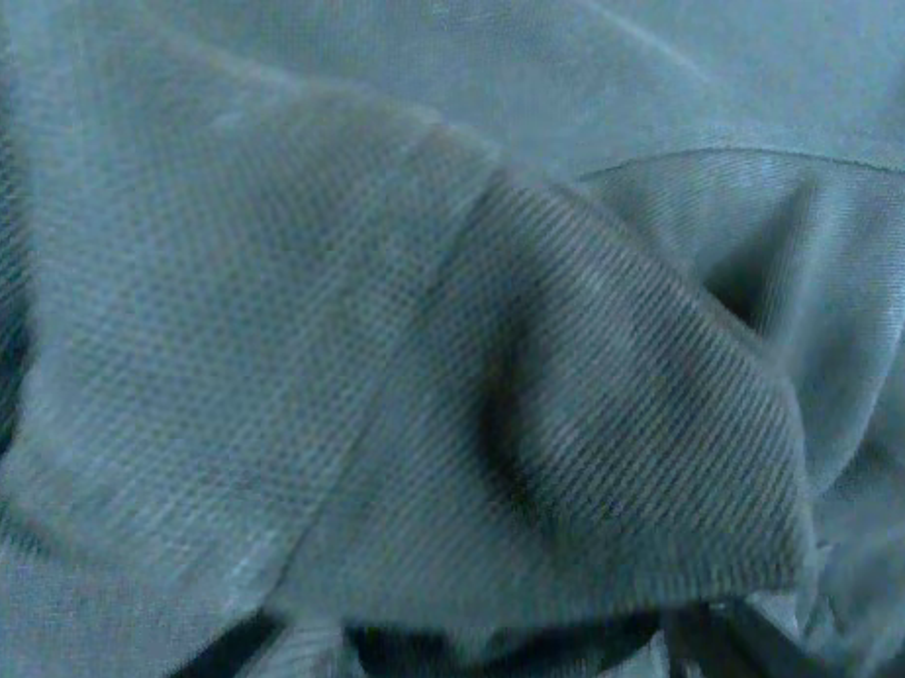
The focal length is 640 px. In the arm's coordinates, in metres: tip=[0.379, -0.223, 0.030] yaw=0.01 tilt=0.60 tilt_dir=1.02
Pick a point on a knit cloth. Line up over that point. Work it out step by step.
Knit cloth: pixel (533, 392)
Spot straight below the gripper: (505, 579)
Gap right in the image ≈ -0.001 m
Gap up in the image ≈ 0.028 m
Image right, in the arm's axes = (cos(yaw), sin(yaw)) = (cos(0.01), sin(0.01)) = (1.000, 0.010)
Image up, in the arm's axes = (-sin(yaw), cos(yaw)) = (-0.010, 1.000)
Move = gap right · image right + gap up · image up = -0.001 · (1.000, 0.010) + 0.028 · (-0.010, 1.000) = (-0.001, 0.028) m
New position = tip + move = (0.379, -0.223) + (-0.001, 0.028) = (0.378, -0.195) m
Length of the move = √((-0.001)² + 0.028²) = 0.028 m
Already lined up (within 0.02 m)? 0.028 ≥ 0.02, so no
